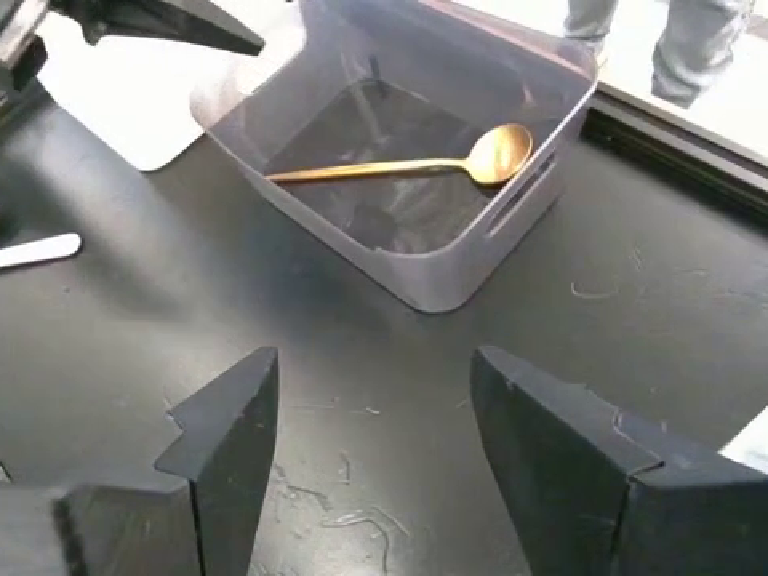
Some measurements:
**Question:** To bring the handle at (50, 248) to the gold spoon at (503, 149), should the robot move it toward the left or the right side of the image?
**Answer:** Right.

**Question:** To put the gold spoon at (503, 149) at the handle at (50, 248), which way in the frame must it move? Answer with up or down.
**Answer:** Down.

